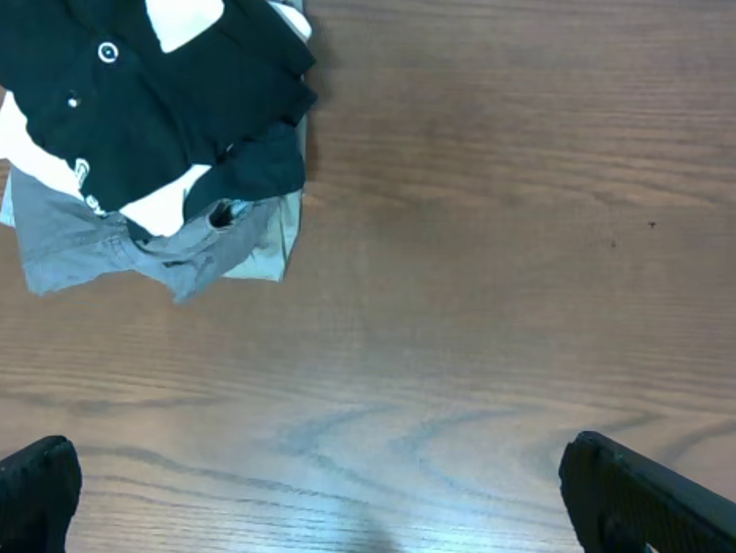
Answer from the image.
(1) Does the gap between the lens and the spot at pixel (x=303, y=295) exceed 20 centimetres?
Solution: yes
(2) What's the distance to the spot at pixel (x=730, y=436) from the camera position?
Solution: 44.3 centimetres
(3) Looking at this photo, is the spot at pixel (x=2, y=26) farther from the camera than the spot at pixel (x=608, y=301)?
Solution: no
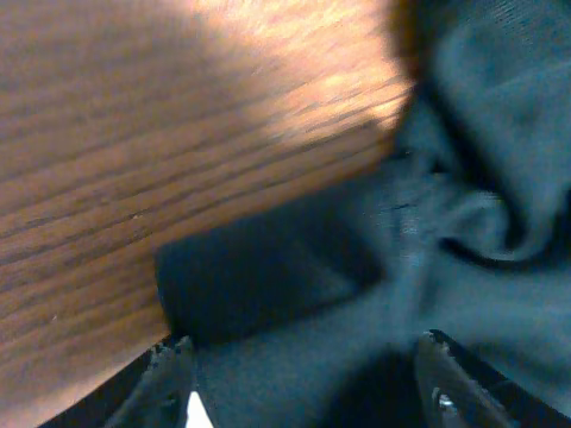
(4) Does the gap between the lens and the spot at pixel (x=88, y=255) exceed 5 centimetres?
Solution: yes
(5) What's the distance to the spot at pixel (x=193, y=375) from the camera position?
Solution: 9.8 centimetres
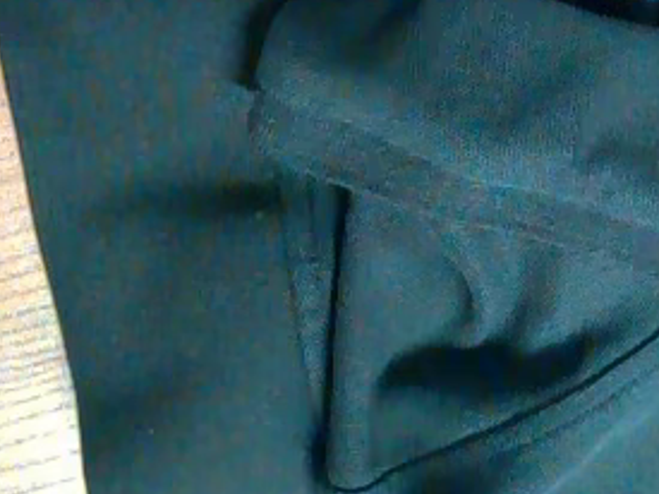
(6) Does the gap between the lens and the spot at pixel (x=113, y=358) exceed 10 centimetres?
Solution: yes
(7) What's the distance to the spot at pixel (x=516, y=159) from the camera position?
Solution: 16.7 centimetres
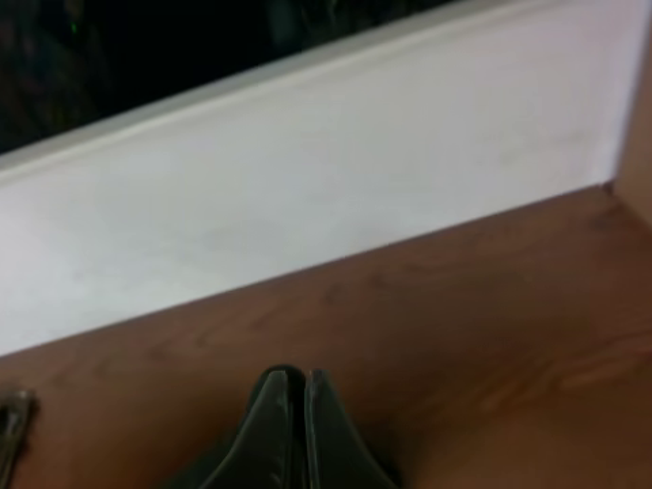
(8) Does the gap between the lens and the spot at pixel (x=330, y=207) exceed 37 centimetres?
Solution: yes
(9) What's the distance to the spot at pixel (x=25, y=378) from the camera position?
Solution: 82.6 centimetres
